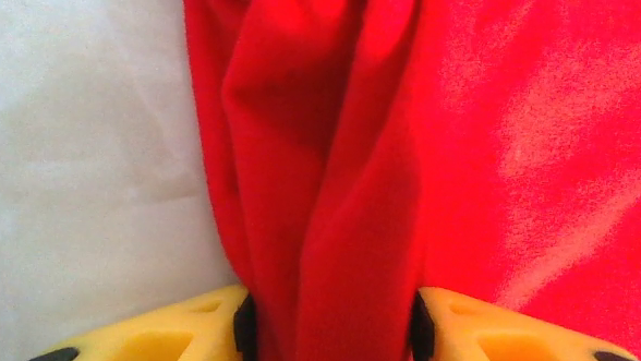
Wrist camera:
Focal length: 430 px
gripper to the red cloth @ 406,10: go left or go right? Answer: right
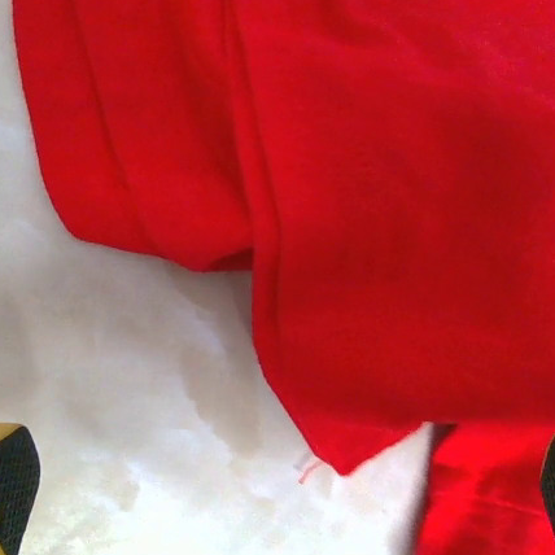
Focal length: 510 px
gripper to the red cloth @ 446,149: go left or go right? Answer: right
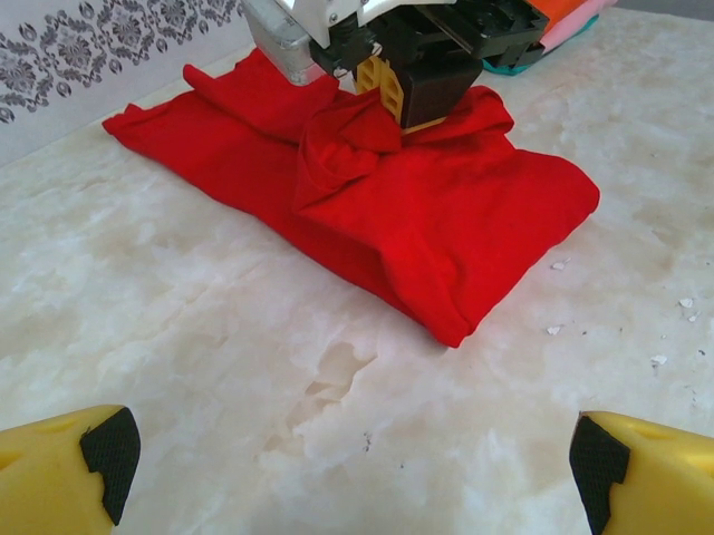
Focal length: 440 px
gripper to the red cloth @ 432,217: go left or go right? Answer: right
